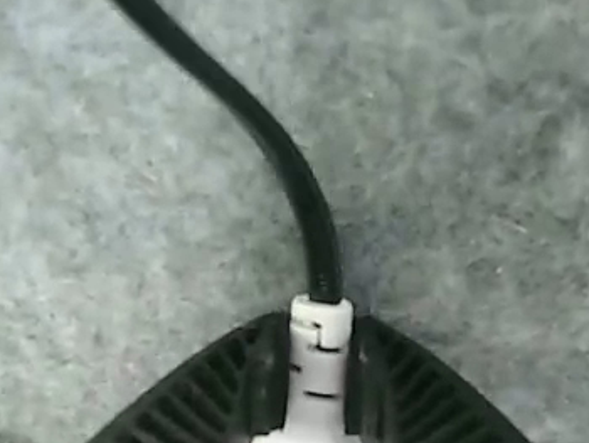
**Question:** Depth reading at pixel (x=167, y=366)? Reply in plain English.
**Answer:** The image puts pixel (x=167, y=366) at a depth of 12.4 cm.

**Question:** Estimate the true distance between pixel (x=167, y=366) and pixel (x=189, y=266). Reply in plain English.
**Answer:** Straight-line distance, pixel (x=167, y=366) to pixel (x=189, y=266): 1.8 cm.

**Question:** How far is pixel (x=403, y=218) from where the picture was taken? Reply in plain English.
**Answer:** Pixel (x=403, y=218) lies at roughly 11.3 cm from the camera.

**Question:** quick q: pixel (x=95, y=263) under 7 cm from the cam? (yes/no)
**Answer:** no

